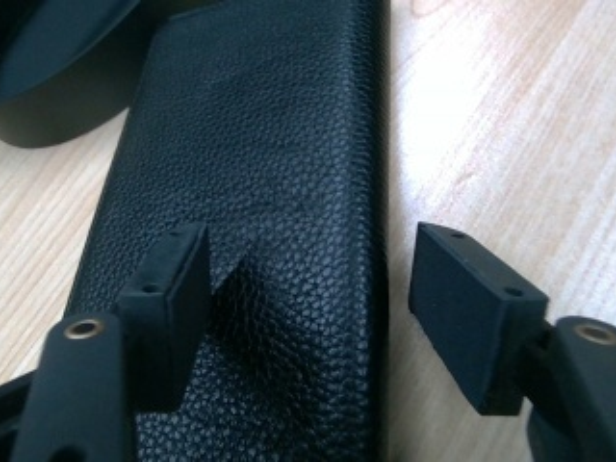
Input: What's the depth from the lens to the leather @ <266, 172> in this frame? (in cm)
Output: 10.9 centimeters
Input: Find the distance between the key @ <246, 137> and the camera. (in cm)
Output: no key in view
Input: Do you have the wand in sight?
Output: no
